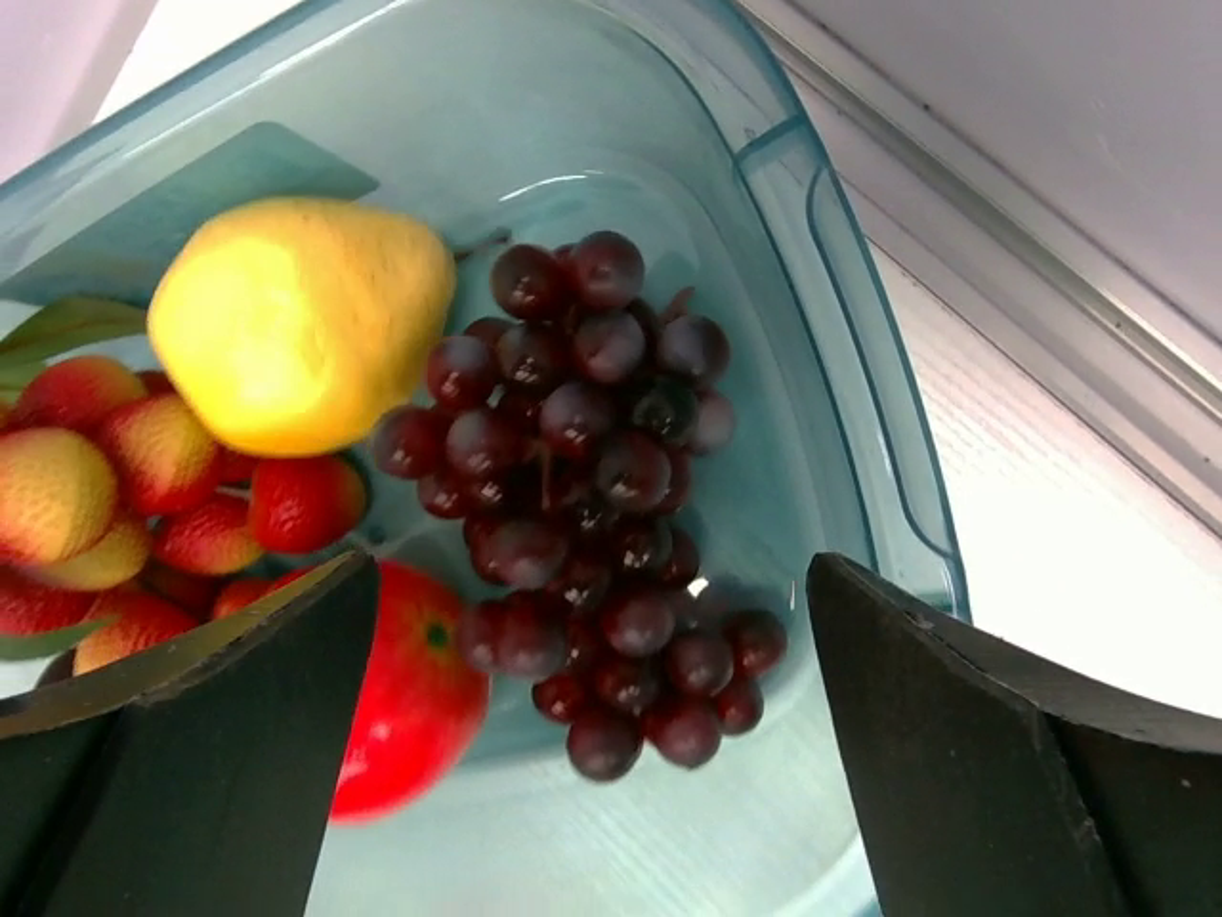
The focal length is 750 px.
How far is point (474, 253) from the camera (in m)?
0.26
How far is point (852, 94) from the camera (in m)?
0.24
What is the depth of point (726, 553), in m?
0.24
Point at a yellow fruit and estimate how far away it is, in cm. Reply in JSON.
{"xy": [298, 310], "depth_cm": 19.5}
